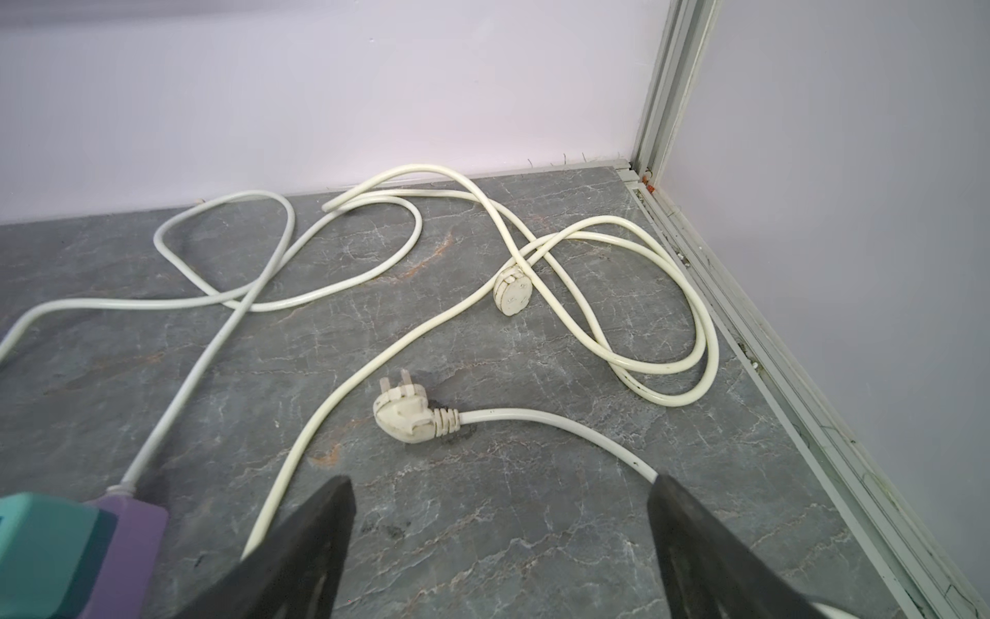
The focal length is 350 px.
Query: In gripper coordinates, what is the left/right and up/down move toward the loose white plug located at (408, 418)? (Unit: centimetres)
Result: Left by 5.5 centimetres, down by 7.4 centimetres.
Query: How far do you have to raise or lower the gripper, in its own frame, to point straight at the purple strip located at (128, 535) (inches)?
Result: Down by 3.9 inches.
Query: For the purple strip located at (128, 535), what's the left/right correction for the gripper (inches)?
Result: Left by 7.6 inches.
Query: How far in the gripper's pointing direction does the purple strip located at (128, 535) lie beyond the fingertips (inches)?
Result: 2.0 inches.
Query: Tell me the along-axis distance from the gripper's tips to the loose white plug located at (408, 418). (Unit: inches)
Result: 4.1 inches.
